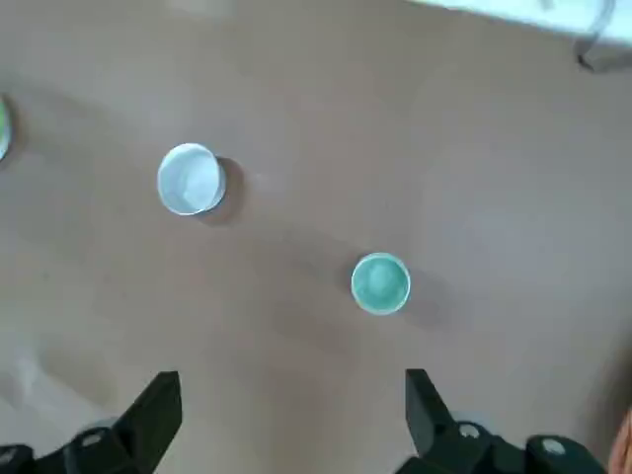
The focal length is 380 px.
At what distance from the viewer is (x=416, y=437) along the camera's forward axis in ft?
0.399

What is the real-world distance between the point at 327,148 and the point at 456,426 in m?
0.546

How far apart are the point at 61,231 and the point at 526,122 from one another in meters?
0.857

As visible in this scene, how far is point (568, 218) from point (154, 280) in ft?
2.197

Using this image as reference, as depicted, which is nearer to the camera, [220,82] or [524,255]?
[524,255]

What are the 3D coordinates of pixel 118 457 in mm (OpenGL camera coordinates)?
(-51, -57, -98)

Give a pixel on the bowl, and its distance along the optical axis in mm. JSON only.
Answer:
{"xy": [190, 178], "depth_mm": 669}

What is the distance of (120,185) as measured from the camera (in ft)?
2.390

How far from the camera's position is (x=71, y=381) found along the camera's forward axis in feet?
2.452

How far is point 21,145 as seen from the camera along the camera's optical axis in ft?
2.664

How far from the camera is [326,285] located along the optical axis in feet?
1.975

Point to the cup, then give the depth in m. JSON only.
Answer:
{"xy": [380, 282], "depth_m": 0.558}

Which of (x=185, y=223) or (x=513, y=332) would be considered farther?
(x=185, y=223)

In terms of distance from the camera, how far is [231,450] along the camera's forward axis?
0.639 metres

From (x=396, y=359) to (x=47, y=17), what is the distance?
3.189ft

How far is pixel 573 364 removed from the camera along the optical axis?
497mm

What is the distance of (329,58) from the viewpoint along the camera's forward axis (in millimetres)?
616

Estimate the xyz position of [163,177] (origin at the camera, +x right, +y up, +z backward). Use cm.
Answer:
(-26.1, 10.4, -64.7)

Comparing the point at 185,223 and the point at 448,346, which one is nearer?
the point at 448,346
